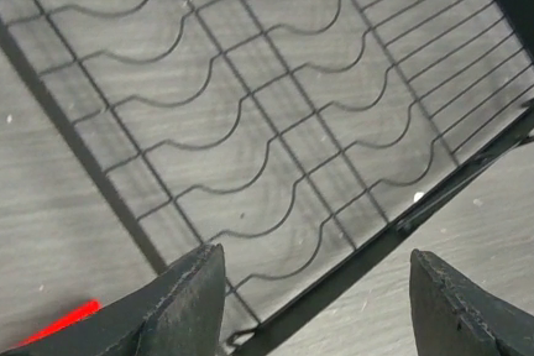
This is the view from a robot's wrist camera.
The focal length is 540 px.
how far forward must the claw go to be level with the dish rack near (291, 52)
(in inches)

Approx. 11.0 in

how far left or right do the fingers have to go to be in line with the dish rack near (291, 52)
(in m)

Left: 0.025 m

